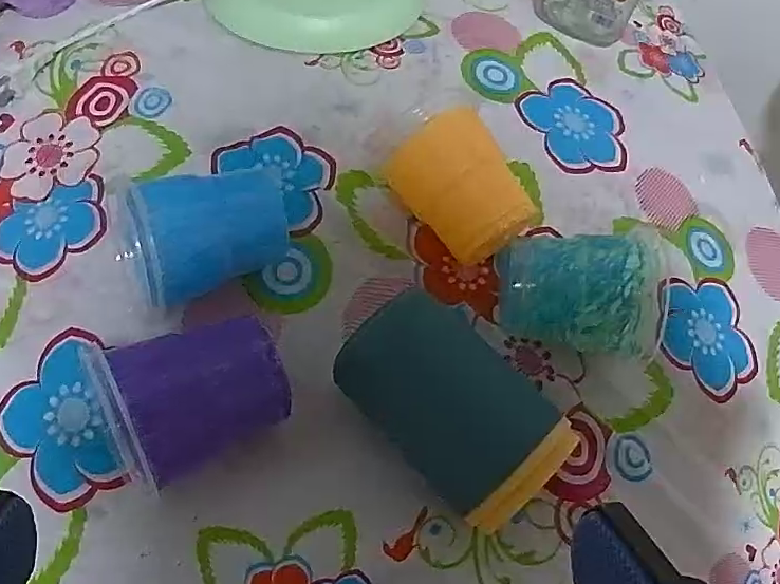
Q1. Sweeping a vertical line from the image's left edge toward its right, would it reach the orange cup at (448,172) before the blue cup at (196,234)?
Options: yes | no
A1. no

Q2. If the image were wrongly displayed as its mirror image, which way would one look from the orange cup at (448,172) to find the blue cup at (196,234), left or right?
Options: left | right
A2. right

